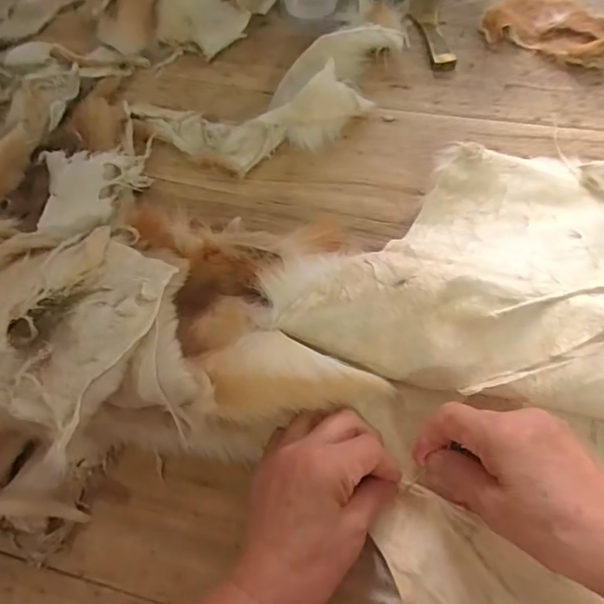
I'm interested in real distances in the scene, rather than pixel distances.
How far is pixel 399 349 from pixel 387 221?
13.4 centimetres

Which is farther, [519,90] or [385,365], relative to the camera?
[519,90]

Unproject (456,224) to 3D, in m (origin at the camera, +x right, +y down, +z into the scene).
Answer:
(0.123, -0.062, 0.415)

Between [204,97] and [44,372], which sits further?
[204,97]

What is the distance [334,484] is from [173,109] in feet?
1.19

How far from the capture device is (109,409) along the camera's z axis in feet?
1.16

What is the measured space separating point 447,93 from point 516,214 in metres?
0.14

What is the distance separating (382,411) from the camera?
359 mm

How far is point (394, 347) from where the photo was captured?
13.22 inches

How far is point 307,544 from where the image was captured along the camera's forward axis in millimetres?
270

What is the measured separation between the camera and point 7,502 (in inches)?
12.80

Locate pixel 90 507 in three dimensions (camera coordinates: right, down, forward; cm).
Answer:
(-14.2, 13.8, 35.0)

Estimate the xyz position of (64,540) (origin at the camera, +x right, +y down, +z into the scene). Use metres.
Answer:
(-0.156, 0.156, 0.340)

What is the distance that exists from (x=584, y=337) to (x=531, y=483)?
0.404 feet

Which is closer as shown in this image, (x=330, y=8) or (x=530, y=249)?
(x=530, y=249)

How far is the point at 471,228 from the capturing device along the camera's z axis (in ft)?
1.35

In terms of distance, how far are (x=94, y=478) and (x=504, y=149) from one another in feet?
1.37

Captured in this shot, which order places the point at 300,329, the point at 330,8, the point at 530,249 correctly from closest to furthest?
the point at 300,329 → the point at 530,249 → the point at 330,8

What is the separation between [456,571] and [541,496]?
3.56 inches

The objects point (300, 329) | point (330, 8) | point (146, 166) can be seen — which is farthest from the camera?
point (330, 8)

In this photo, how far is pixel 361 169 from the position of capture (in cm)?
45.3

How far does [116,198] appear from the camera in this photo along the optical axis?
428 mm

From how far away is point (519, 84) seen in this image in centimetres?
47.7
